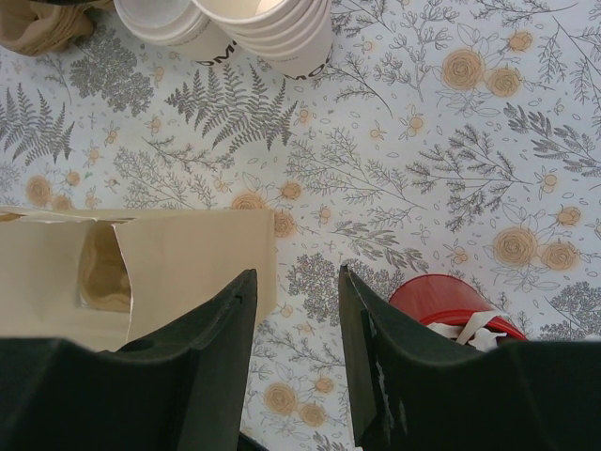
Does the end effector need a leftward or rightward shift to align with the paper bag @ (182, 256)?
Options: left | right
Answer:
left
From the tips of the fingers, how far forward along the approach axis is the paper bag @ (182, 256)?
Answer:
0.033 meters.
